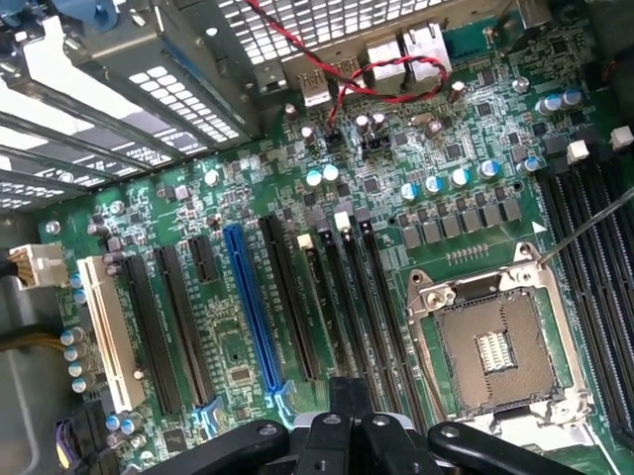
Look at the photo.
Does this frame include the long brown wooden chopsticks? no
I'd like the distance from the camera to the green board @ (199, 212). 219 millimetres
